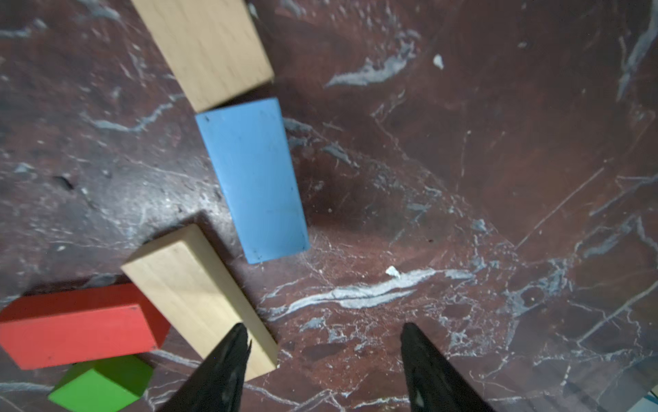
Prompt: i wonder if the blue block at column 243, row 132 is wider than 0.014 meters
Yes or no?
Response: Yes.

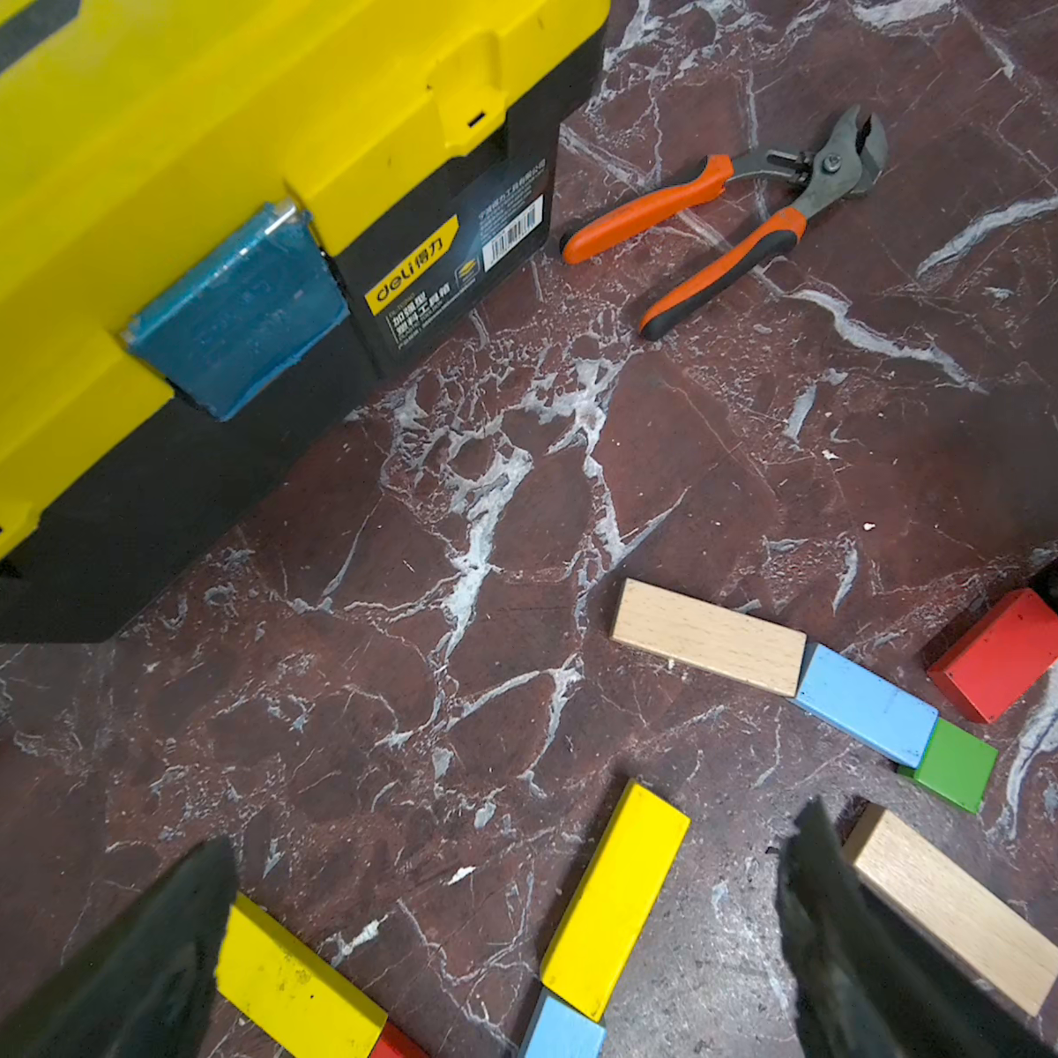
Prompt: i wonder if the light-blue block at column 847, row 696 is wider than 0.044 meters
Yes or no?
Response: No.

